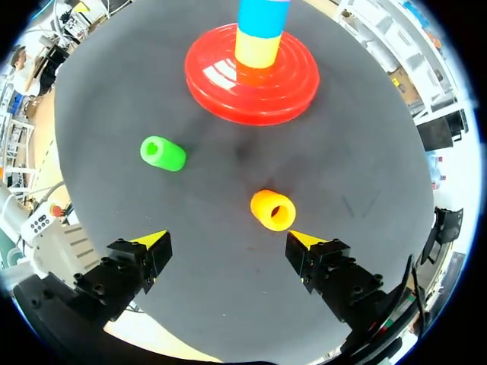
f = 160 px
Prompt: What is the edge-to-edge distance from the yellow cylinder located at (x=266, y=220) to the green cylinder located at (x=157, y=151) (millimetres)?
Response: About 74 millimeters.

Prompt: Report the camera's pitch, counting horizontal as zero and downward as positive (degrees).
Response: About 87°.

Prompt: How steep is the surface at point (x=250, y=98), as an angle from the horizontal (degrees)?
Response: About 4°.

